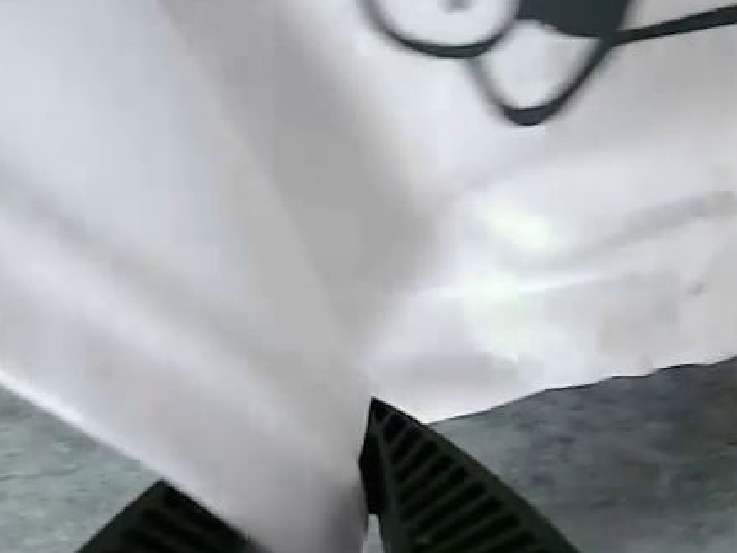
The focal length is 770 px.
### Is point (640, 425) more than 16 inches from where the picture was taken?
No

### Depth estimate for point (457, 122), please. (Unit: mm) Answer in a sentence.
The z-distance from the camera to point (457, 122) is 148 millimeters.

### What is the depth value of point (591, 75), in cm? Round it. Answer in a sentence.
Measured from the camera, point (591, 75) is 14 centimeters away.

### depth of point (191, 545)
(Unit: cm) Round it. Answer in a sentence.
The distance from the camera to point (191, 545) is 9 centimeters.

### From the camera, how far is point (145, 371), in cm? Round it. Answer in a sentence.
Point (145, 371) lies at roughly 12 centimeters from the camera.

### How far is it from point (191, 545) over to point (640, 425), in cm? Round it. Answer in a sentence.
The distance from point (191, 545) to point (640, 425) is 15 centimeters.

